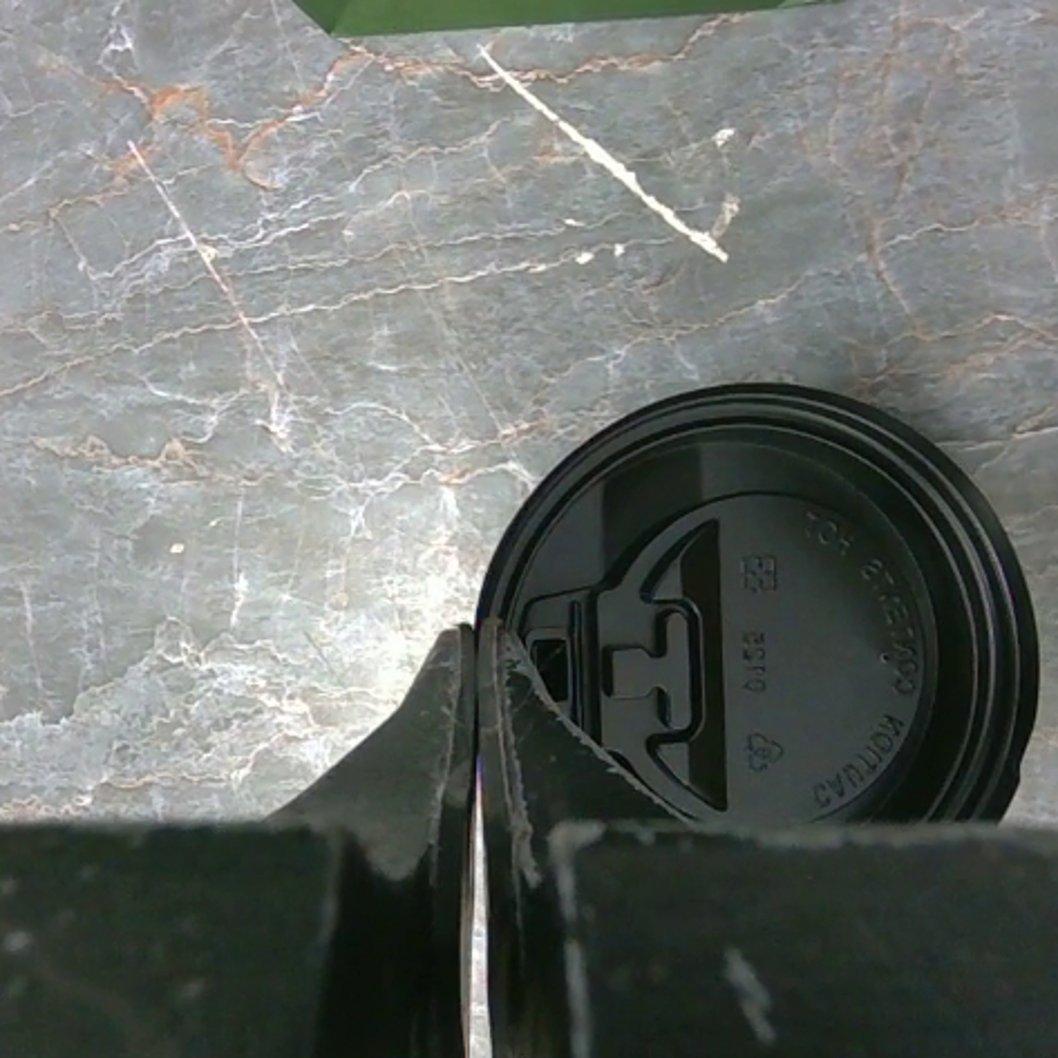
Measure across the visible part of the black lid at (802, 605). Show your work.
True size ≈ 8.7 cm
Endpoints: (479, 605), (1027, 605)
Apparent size = 1027 − 479 = 548 px
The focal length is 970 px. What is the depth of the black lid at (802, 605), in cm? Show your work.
Distance from the camera = focal length × true size / apparent size = 970 × 8.7 / 548 = 15.4 cm
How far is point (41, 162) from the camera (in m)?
0.238
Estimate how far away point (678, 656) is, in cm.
16.6
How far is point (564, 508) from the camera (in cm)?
16.4
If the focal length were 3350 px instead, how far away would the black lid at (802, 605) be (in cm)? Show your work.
Distance from the camera = focal length × true size / apparent size = 3350 × 8.7 / 548 = 53.2 cm
